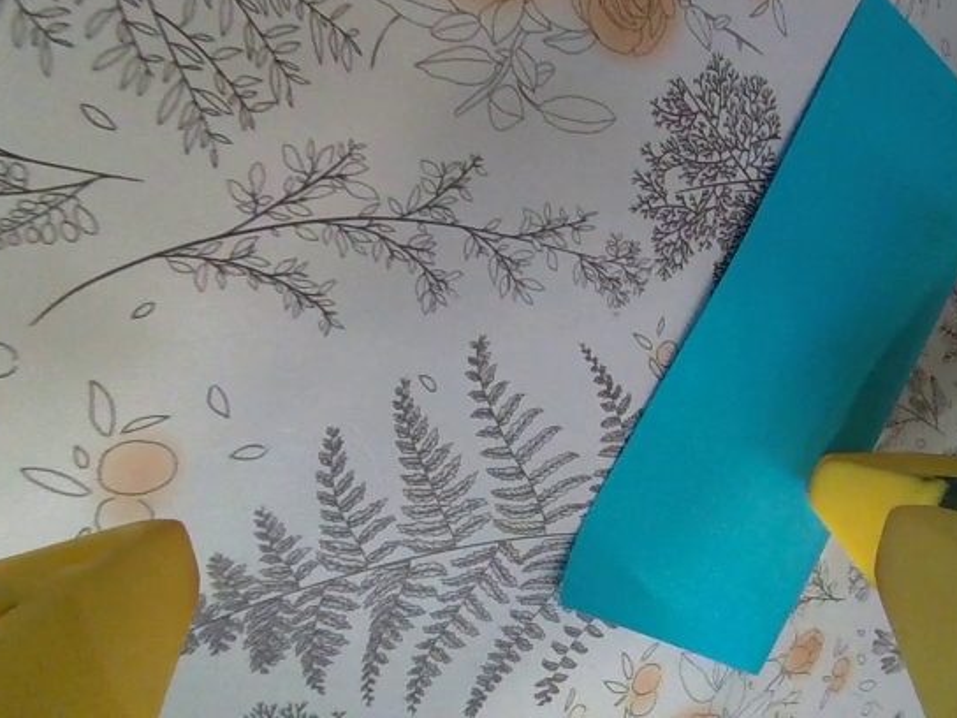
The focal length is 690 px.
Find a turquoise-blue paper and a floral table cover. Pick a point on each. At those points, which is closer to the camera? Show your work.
Turquoise-blue paper: at (701, 537), depth ≈ 19.8 cm
Floral table cover: at (361, 180), depth ≈ 13.8 cm
Depths: 13.8 < 19.8
Closer to the camera: floral table cover
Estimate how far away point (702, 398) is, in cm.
19.1
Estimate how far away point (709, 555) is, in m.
0.20
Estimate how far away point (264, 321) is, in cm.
13.3
